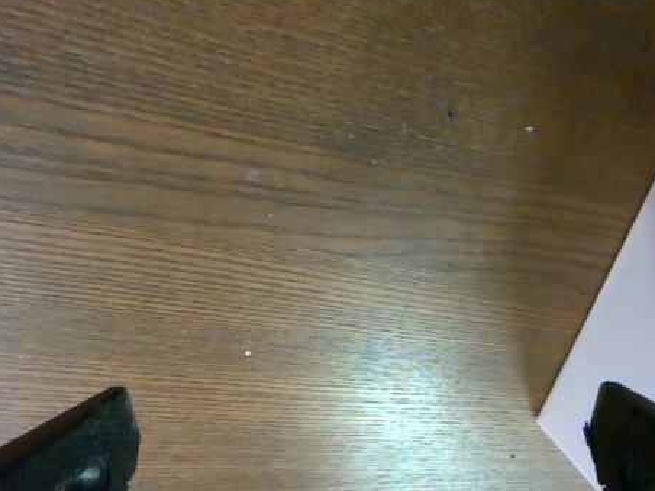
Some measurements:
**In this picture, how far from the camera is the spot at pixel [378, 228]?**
17 centimetres.

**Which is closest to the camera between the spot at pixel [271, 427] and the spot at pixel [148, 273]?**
The spot at pixel [148, 273].

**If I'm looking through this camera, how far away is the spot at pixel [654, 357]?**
17 centimetres.

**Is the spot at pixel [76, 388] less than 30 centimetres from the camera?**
Yes.

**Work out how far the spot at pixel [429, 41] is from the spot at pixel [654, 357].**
14 centimetres.

